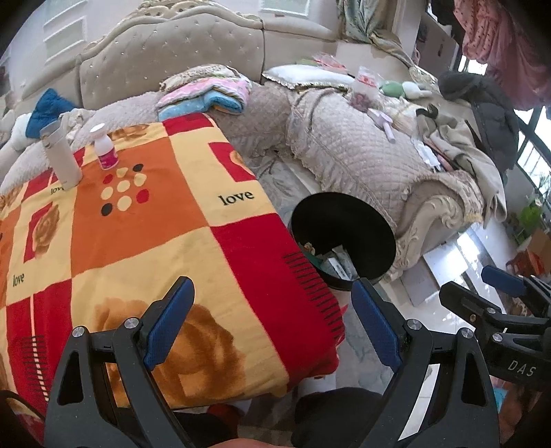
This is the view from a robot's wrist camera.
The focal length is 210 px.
What's the depth to the pink label at (x=108, y=160)?
36.1 centimeters.
How far off is the pink label at (x=108, y=160) from the point at (x=188, y=52)?
126.7 centimeters.
Which object has the greater depth, the point at (x=188, y=52) or the point at (x=263, y=298)?
The point at (x=188, y=52).
How far is the point at (x=139, y=73) away from the point at (x=280, y=122)?
109.8 centimeters.
Tell me how much more distant the point at (x=139, y=73) is than the point at (x=170, y=189).
64.3 centimeters.
How far is the point at (x=326, y=106) from me, looking through this camera?
100.3 centimeters.
Would you say the point at (x=289, y=49) lies more than 90 centimeters from where the camera is?
Yep.
At what distance from the camera does the point at (x=280, y=122) appear?
115.4 centimeters.
